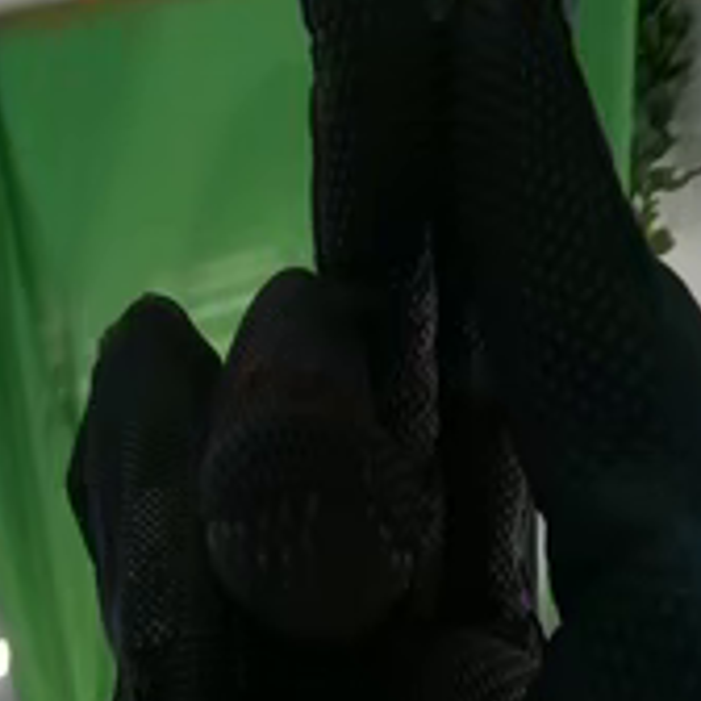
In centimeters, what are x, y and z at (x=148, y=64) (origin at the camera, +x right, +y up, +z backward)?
(-47.5, 37.7, -107.5)

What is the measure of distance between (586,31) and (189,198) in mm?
1101

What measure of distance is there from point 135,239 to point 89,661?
2.316ft

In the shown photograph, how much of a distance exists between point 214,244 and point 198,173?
0.353ft

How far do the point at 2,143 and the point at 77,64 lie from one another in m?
0.229

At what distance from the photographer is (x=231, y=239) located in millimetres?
1196

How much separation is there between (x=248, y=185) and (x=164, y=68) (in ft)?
0.803

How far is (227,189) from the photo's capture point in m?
1.169

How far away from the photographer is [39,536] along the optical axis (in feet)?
3.975

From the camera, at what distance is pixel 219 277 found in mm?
1211

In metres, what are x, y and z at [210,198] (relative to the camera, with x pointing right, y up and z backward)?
(-0.353, 0.215, -1.167)

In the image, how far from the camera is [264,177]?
117.6 centimetres

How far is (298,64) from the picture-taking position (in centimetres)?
113.3

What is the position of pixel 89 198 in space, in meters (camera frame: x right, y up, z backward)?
(-0.639, 0.210, -1.116)

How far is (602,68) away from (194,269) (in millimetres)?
1157

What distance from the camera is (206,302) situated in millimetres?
1219

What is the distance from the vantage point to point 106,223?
113.5 centimetres

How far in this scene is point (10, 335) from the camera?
3.726 feet
